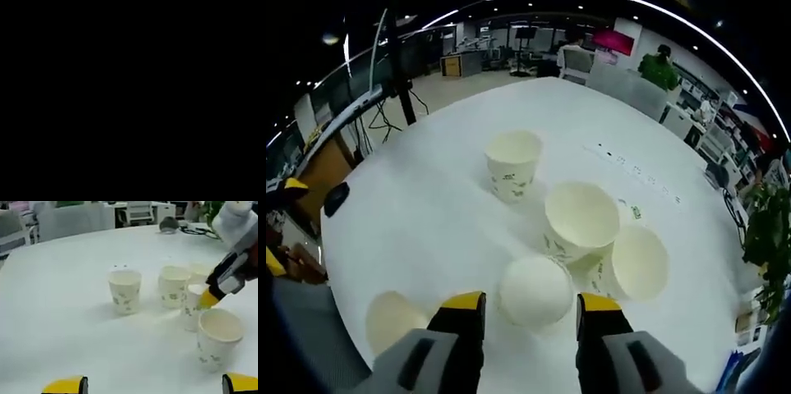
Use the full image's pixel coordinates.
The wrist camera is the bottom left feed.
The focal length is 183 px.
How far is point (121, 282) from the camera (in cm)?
38.9
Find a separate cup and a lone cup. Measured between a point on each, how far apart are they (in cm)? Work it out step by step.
Separate cup: at (125, 289), depth ≈ 37.3 cm
Lone cup: at (219, 338), depth ≈ 26.3 cm
Gap across the image ≈ 17.7 cm
Depth gap = 37.3 - 26.3 = 11.0 cm
Total distance = √(gap across the image² + depth gap²) = √(17.7² + 11.0²) = 20.8 cm
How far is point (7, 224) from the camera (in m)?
1.327
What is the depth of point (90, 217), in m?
1.031
